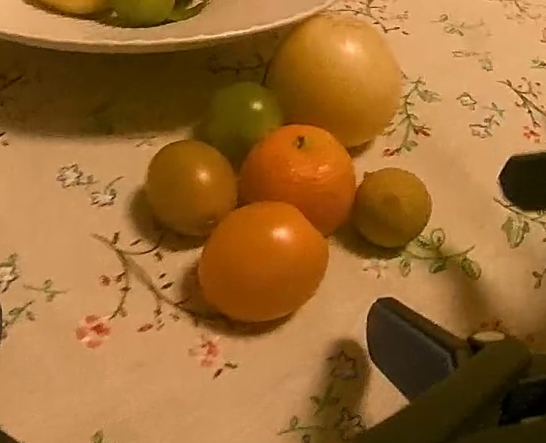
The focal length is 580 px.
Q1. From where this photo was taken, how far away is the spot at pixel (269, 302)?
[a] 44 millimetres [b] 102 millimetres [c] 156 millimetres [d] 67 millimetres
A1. [c] 156 millimetres

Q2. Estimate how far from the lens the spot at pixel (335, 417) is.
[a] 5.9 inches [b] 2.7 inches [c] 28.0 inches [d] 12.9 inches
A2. [a] 5.9 inches

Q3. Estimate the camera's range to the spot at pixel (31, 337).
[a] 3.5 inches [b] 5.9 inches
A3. [b] 5.9 inches

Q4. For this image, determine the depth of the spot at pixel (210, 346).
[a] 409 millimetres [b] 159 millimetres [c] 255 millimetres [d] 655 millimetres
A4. [b] 159 millimetres

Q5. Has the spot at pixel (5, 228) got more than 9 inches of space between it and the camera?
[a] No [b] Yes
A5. [a] No

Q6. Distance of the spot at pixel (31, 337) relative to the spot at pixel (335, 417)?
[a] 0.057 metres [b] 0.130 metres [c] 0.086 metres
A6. [c] 0.086 metres

